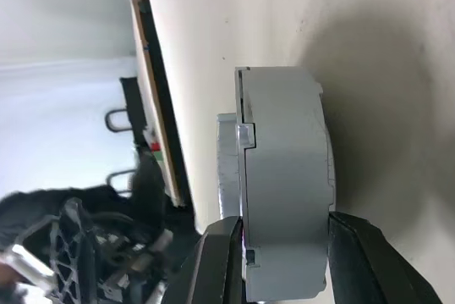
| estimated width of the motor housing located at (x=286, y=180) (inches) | 1.4 |
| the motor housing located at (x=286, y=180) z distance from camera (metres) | 0.091 |
